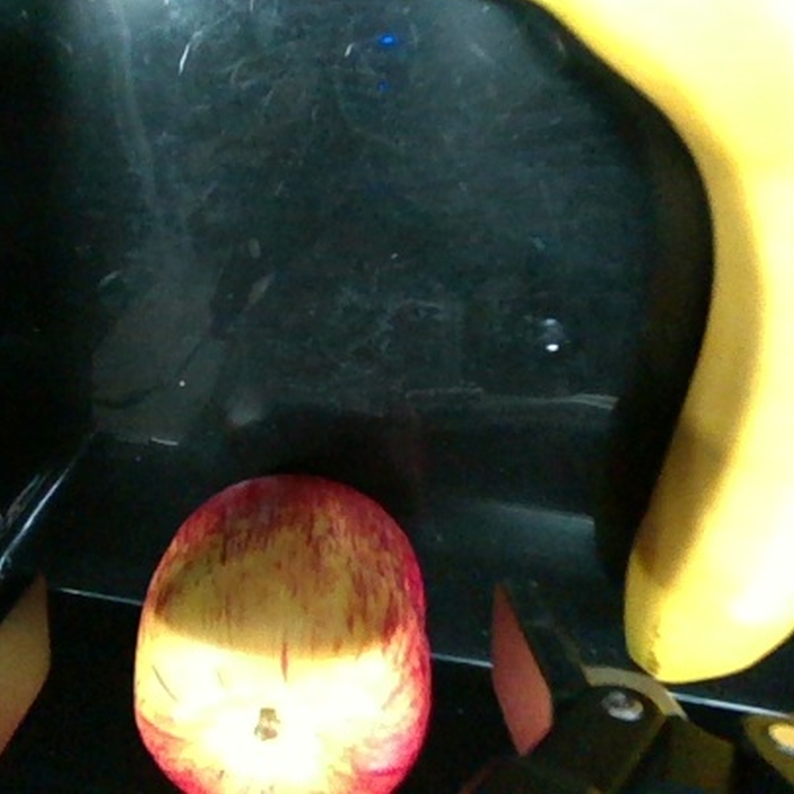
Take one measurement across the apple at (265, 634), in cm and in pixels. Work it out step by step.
Real span ≈ 6.2 cm
Opposite edges: (138, 634), (426, 634)
Apparent span = 426 − 138 = 288 px
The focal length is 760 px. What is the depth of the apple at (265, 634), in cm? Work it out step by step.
Depth = focal length × real span / apparent span = 760 × 6.2 / 288 = 16.4 cm
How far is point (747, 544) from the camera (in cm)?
15.7
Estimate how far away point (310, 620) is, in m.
0.15
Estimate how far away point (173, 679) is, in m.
0.15
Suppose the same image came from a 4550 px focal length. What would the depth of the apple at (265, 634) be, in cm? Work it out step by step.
Depth = focal length × real span / apparent span = 4550 × 6.2 / 288 = 98.0 cm
